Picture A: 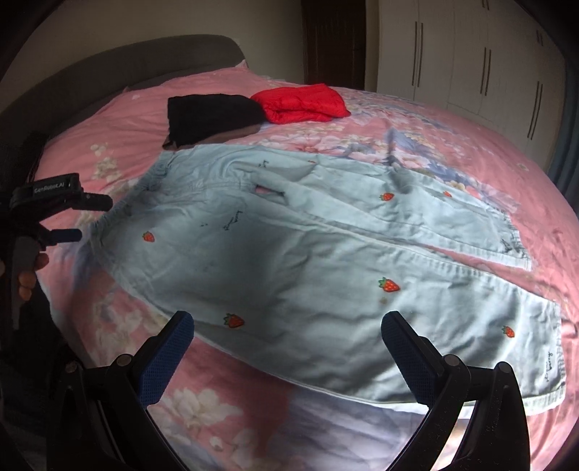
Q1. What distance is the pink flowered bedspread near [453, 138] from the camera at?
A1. 349 millimeters

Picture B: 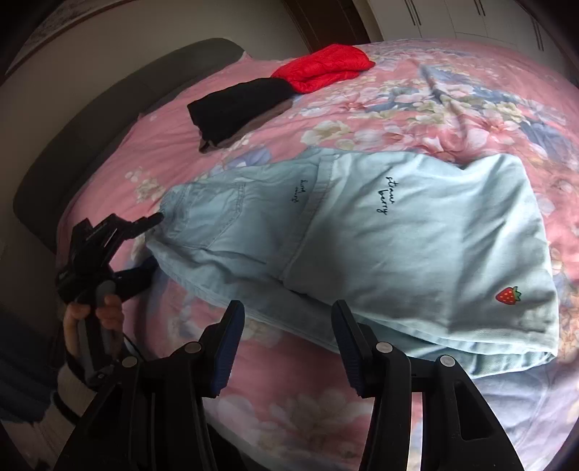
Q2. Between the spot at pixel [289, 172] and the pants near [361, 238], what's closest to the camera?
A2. the pants near [361, 238]

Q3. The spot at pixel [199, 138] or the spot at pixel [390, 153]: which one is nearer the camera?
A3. the spot at pixel [390, 153]

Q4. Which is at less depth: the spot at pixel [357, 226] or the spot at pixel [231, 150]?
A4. the spot at pixel [357, 226]

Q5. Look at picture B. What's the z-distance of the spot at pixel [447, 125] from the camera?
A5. 206 millimeters

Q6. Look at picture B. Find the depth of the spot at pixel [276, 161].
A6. 311 millimeters

